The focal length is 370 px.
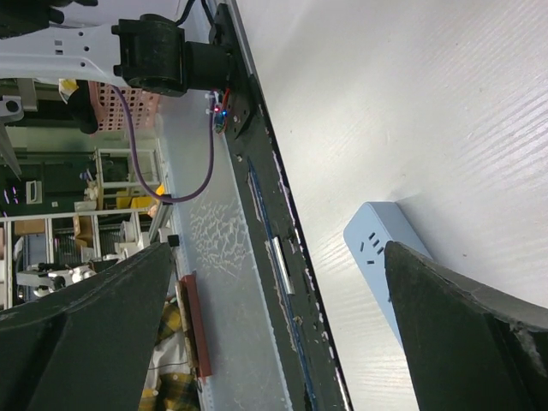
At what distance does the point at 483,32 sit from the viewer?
0.686 feet

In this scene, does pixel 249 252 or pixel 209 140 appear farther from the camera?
pixel 209 140

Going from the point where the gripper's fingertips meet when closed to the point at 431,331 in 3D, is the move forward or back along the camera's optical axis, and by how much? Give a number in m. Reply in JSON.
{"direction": "back", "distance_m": 0.047}

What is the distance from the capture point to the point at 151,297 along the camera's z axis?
126 millimetres

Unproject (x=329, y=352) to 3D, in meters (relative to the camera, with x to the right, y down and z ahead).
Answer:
(0.055, 0.145, 0.365)

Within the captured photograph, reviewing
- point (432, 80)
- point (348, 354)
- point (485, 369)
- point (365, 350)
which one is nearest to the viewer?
point (485, 369)

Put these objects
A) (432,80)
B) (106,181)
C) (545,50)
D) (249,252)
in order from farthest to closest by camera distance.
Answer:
(106,181) → (249,252) → (432,80) → (545,50)

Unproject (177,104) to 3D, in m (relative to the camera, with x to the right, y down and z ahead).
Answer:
(-0.209, -0.221, 0.808)

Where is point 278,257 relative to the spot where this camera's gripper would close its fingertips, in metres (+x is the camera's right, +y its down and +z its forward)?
(0.005, 0.044, 0.293)

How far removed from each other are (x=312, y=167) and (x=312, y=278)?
11.6cm

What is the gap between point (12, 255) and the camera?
11.272 ft

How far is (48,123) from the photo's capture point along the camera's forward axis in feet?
15.581

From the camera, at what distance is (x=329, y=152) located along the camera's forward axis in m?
0.345

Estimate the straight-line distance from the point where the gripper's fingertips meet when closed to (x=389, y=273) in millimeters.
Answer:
45

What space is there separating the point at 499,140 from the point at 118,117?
0.932 metres

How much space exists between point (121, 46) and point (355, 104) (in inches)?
11.54

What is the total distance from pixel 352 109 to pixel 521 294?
0.186 meters

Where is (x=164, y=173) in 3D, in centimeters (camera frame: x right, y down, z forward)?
(-28.0, -8.3, 95.6)

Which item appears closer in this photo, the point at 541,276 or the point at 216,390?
the point at 541,276

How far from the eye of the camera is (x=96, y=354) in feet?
0.295

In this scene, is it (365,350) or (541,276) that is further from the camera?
(365,350)

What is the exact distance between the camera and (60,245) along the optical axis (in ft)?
12.021

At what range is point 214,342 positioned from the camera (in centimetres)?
68.1

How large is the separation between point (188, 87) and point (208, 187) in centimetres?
20.0

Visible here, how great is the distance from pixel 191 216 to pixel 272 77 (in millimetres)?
411

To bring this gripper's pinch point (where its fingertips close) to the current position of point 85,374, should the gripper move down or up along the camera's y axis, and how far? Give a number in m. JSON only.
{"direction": "down", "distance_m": 0.022}

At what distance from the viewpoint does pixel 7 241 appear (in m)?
3.387
